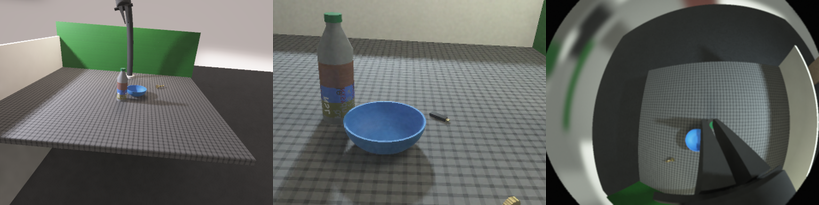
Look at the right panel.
Depth estimate for pixel (674,138), please. Roughly is fine.
58 cm
Depth estimate for the bowl at pixel (694,139), please. Roughly is fine.
54 cm
Depth estimate for pixel (717,100), please. Roughly is fine.
55 cm
Depth estimate for pixel (680,31), please. Roughly is fine.
182 cm
Depth estimate for pixel (745,98), please. Roughly is fine.
49 cm
